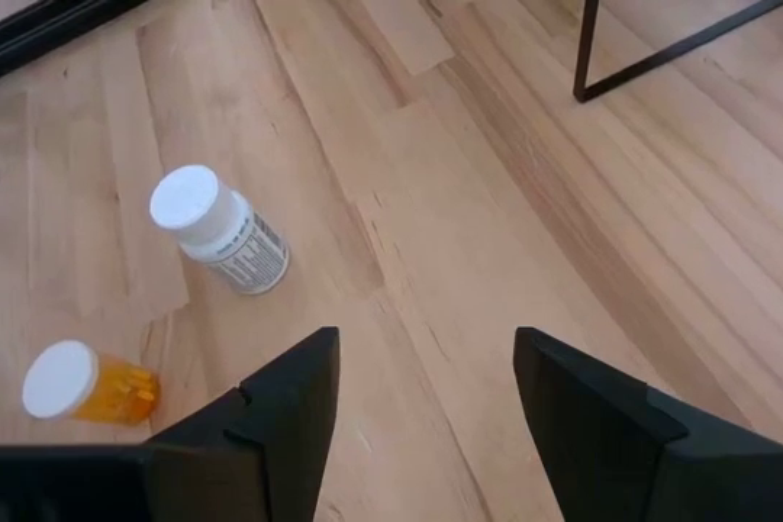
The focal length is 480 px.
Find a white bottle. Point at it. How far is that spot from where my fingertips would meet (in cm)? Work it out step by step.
Where the fingertips would meet: pixel (433, 343), depth ~ 10.9 cm
White bottle: pixel (218, 231), depth ~ 27.6 cm
Forward = object depth - fingertip depth = 27.6 - 10.9 = 16.7 cm
Right of the fingertips ~ -10.9 cm
Down from the fingertips ~ -3.7 cm
Total distance = sqrt(forward**2 + right**2 + down**2) = sqrt(16.7**2 + (-10.9)**2 + (-3.7)**2) = 20.3 cm
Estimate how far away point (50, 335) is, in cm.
37.1
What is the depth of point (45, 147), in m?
0.48
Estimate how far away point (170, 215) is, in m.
0.27
